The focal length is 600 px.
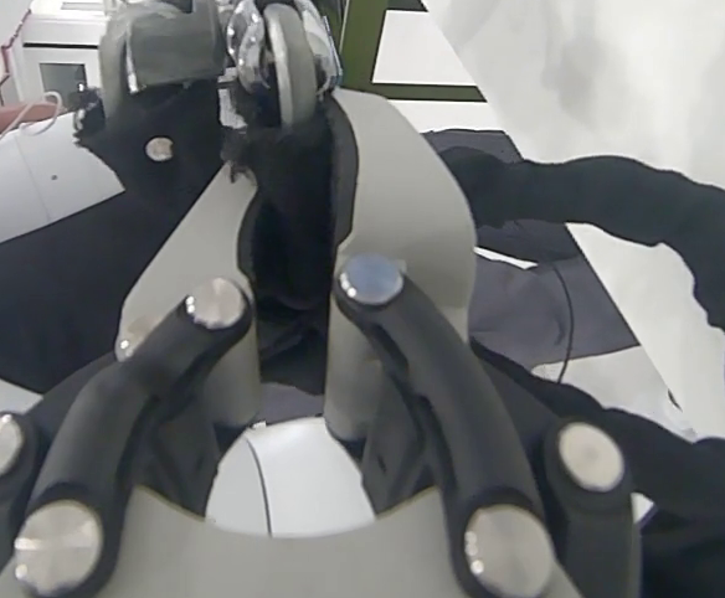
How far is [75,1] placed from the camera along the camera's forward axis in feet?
18.11

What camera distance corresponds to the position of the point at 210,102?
0.368ft

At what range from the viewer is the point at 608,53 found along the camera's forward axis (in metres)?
0.27

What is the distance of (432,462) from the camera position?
0.08 metres

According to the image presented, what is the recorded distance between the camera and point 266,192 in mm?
113

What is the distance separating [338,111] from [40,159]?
45.2 cm

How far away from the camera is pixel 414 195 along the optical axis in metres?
0.10

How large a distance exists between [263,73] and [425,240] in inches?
1.71

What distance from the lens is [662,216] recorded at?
20.3cm

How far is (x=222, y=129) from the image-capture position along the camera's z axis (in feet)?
0.38

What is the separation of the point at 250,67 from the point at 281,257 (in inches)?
1.51

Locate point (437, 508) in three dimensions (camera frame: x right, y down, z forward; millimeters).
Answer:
(8, 22, 72)

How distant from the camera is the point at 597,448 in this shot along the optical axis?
8.1cm

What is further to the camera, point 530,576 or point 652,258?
point 652,258

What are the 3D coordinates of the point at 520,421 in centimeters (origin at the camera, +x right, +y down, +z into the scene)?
(2.0, 1.5, 8.6)

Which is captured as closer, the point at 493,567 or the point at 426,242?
the point at 493,567

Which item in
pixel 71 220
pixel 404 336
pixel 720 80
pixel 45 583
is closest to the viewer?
pixel 45 583

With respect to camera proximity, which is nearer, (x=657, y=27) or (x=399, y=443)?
(x=399, y=443)

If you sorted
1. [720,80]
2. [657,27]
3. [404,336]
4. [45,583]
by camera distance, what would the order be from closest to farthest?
[45,583] → [404,336] → [720,80] → [657,27]

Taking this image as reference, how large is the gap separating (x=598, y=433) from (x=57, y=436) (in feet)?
0.22

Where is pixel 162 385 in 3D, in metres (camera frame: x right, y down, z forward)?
(-0.025, 0.011, 0.078)

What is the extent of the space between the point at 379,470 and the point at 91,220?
0.49m

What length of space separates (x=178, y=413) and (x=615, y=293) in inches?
9.87
